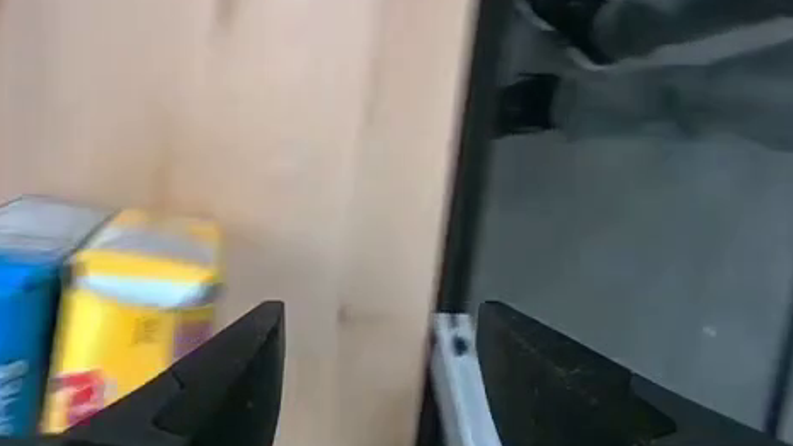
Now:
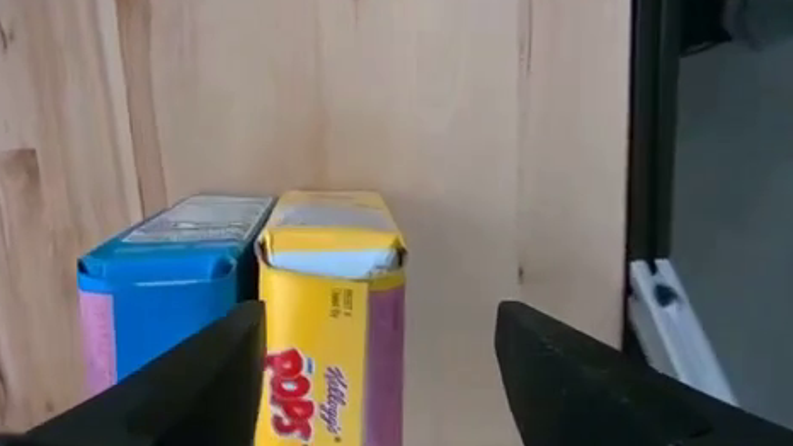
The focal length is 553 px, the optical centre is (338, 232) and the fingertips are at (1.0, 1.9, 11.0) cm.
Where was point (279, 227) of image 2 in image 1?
[99, 249]
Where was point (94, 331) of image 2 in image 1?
out of view
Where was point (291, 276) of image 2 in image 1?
[100, 300]
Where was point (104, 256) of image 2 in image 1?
out of view
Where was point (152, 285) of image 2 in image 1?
out of view
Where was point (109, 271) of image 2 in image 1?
out of view
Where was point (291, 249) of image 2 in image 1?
[106, 273]
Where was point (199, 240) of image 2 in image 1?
[10, 252]
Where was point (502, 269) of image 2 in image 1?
[325, 309]
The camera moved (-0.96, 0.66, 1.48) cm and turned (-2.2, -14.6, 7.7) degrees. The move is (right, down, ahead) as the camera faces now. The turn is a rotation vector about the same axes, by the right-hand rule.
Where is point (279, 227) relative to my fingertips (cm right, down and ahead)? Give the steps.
Match in image 1: (99, 249)
Lens distortion: small, but the point shifts too little to triangulate reliably
Estimated depth ≈ 14.6 cm
Right of the camera = (x − centre x) × depth / focal length = (279 − 338) × 14.6 / 553 = -1.6 cm
Down from the camera = (y − centre y) × depth / focal length = (227 − 232) × 14.6 / 553 = -0.1 cm
From the fingertips = (right, down, depth) − fingertips = (-1.6, -0.1, 14.6) − (1.0, 1.9, 11.0) = (-2.6, -2.0, 3.6) cm
If I closed now, would that point be between the fingertips? no
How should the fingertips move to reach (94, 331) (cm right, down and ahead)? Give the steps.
Match in image 1: out of view, so can't triangulate
Estimated depth ≈ 14.1 cm
Right of the camera = (x − centre x) × depth / focal length = (94 − 338) × 14.1 / 553 = -6.2 cm
Down from the camera = (y − centre y) × depth / focal length = (331 − 232) × 14.1 / 553 = 2.5 cm
From the fingertips = (right, down, depth) − fingertips = (-6.2, 2.5, 14.1) − (1.0, 1.9, 11.0) = (-7.2, 0.6, 3.1) cm
If I closed now, would that point be between the fingertips? no
